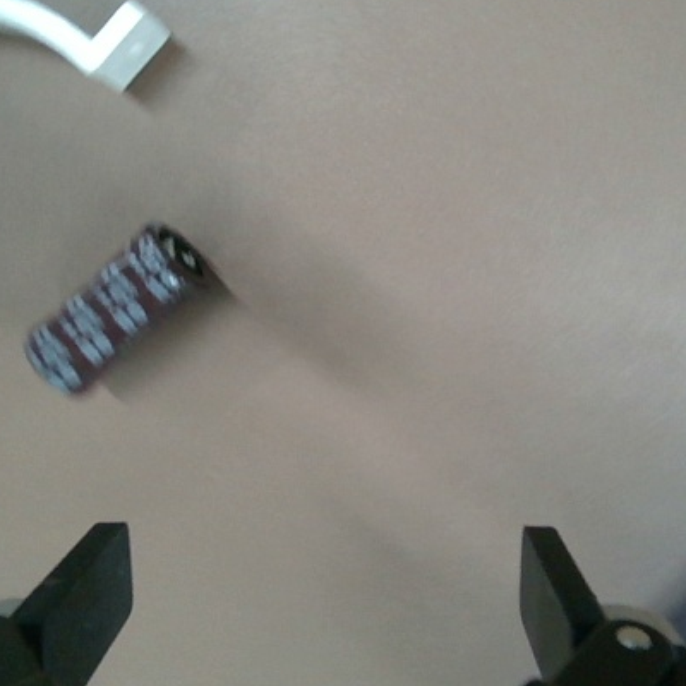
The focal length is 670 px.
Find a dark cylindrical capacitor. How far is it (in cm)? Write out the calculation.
Position in the image: (120, 311)
Opposite edges: (36, 372), (192, 246)
Size in pixels = √((192 - 36)² + (372 - 246)²) = 201 px
Actual size ≈ 6.6 cm
Distance from the camera = focal length · actual size / size in pixels = 670 · 6.6 / 201 = 22.0 cm
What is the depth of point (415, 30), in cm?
22.2
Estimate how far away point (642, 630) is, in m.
0.10
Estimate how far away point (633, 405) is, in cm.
24.4
